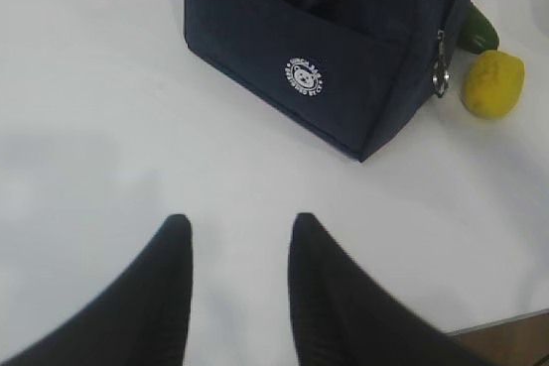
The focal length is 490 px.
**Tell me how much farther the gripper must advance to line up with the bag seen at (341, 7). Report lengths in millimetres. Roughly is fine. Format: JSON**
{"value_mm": 227}

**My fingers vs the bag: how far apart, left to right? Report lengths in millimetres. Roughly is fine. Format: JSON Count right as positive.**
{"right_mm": 69}

